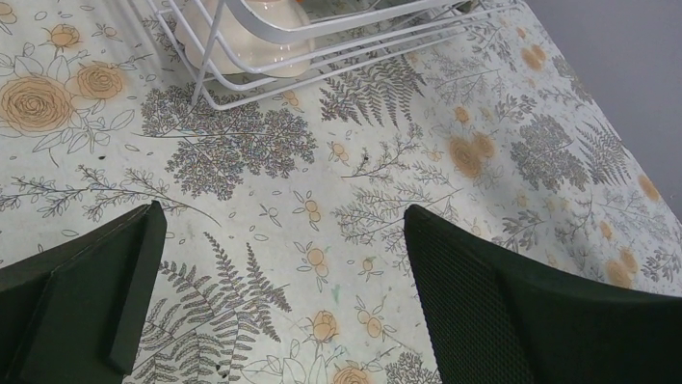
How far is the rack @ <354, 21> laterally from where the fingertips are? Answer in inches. It comes to 1.5 in right.
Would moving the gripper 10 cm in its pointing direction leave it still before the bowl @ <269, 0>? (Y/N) Y.
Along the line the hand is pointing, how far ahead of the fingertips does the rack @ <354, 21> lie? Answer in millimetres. About 121 mm along the axis.
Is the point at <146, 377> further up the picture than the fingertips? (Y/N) N.
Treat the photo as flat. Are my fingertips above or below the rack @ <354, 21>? In the photo, the fingertips are below the rack @ <354, 21>.
